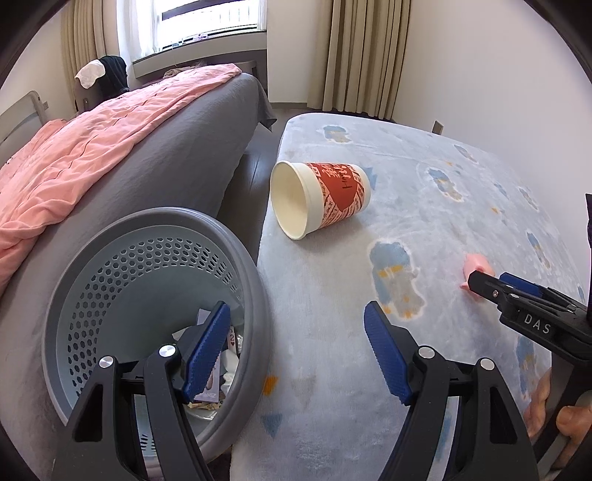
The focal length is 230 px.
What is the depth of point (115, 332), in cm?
23.5
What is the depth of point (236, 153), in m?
0.71
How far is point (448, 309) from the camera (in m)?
0.17
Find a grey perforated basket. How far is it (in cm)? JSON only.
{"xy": [140, 281], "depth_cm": 26.7}
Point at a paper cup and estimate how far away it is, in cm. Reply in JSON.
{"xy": [311, 196], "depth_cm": 17.2}
